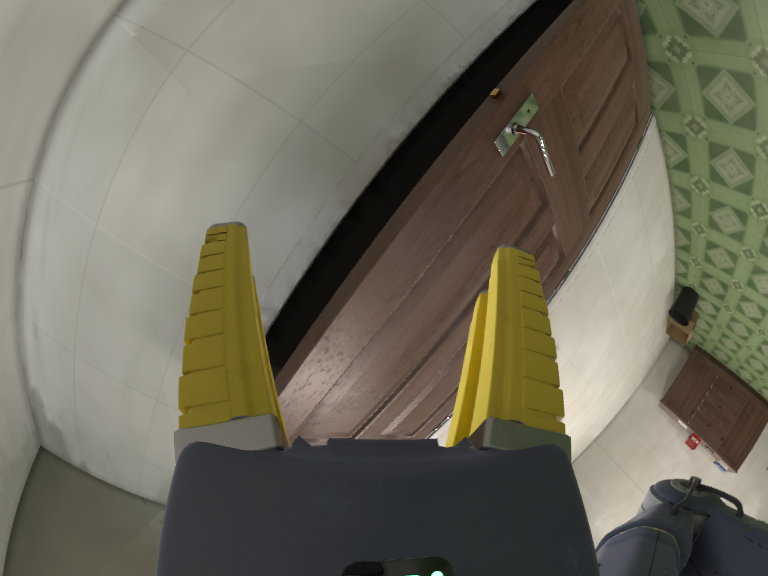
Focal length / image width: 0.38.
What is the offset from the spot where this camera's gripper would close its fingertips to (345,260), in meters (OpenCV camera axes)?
(-0.096, -0.062, 0.616)

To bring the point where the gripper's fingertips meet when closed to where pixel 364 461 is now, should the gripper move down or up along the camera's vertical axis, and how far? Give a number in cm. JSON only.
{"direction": "down", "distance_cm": 4.5}

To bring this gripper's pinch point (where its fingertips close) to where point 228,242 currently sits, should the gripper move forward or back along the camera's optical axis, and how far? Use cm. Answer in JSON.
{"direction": "back", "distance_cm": 3.8}

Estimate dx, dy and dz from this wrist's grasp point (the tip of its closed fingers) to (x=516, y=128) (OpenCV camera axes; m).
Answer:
(0.246, -0.277, 0.284)

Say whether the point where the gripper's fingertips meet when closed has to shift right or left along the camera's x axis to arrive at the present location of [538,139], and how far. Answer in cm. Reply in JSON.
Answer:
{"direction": "right", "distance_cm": 27.5}

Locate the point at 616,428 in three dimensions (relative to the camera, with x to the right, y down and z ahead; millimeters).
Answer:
(2894, 1749, 2476)

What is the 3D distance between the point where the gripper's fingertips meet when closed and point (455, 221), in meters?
0.391

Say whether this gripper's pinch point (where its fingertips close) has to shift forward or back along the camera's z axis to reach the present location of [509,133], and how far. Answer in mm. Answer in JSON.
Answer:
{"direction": "forward", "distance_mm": 294}

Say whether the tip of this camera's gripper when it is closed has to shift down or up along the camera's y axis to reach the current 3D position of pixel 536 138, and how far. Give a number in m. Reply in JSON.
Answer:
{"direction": "up", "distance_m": 0.249}

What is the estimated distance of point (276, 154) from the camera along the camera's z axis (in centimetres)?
49.5

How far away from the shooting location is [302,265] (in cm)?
61.2

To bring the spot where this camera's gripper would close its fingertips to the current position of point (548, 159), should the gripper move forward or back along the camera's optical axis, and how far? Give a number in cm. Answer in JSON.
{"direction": "forward", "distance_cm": 29.4}

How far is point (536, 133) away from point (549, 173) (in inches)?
4.31

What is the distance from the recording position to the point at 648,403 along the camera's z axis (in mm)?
2281

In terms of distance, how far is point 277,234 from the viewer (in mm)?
564

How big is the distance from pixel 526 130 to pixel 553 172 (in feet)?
0.382

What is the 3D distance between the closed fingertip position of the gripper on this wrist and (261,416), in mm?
102

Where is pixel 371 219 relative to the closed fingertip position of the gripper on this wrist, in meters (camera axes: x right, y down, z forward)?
(-0.026, -0.167, 0.591)

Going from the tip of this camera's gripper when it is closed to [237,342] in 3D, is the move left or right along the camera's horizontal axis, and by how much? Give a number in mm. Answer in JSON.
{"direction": "left", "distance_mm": 33}
